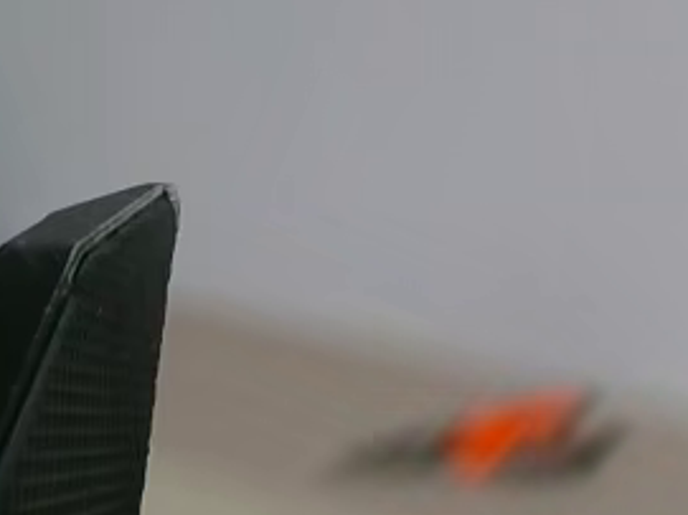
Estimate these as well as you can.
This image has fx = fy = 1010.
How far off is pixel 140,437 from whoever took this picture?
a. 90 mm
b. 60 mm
a. 90 mm
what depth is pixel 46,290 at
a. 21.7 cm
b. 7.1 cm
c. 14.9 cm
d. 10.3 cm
b. 7.1 cm
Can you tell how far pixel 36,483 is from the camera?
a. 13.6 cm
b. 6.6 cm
b. 6.6 cm
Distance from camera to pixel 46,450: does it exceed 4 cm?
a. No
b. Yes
b. Yes
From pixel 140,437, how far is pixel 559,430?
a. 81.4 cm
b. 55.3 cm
b. 55.3 cm
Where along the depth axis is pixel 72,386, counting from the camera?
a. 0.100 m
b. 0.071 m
b. 0.071 m
